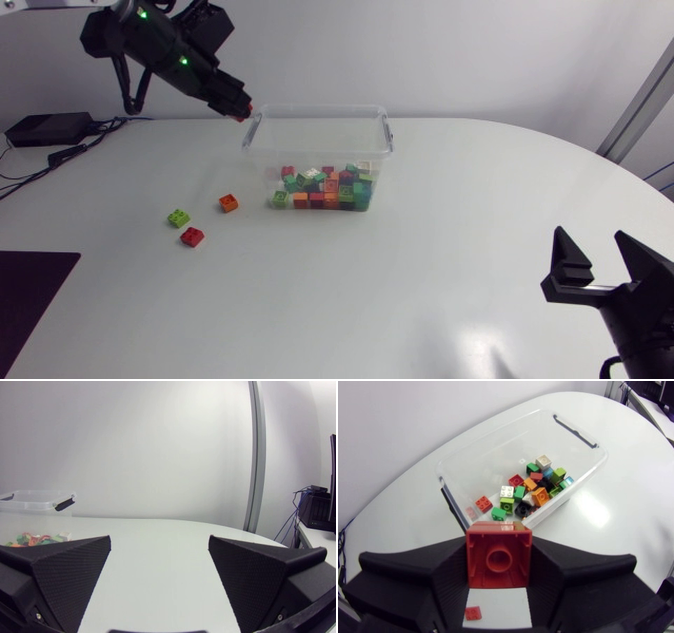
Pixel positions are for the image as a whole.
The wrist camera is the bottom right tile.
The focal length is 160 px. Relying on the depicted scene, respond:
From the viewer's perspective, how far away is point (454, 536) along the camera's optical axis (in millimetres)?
387

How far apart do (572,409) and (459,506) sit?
0.650 meters

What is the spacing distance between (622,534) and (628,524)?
43 mm

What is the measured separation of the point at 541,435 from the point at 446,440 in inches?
14.88

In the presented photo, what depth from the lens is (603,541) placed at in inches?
13.53

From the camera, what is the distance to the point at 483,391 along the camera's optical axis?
0.470 meters

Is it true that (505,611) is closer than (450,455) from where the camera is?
No

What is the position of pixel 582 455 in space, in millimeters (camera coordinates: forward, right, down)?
(314, 172, -112)

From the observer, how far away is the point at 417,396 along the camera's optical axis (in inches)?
13.31

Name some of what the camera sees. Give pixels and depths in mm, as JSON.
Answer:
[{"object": "red duplo brick", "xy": [498, 555], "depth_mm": 88}, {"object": "container", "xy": [574, 440], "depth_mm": 304}]

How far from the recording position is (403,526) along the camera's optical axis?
410mm

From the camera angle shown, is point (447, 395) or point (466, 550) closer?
point (466, 550)

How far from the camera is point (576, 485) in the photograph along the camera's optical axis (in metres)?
0.224

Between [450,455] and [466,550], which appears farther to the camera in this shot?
[450,455]

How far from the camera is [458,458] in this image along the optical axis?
0.281 m

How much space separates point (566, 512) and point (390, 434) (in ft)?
1.892

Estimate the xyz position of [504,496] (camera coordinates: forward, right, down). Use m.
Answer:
(0.382, -0.004, -0.026)

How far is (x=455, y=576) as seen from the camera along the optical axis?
6.1cm
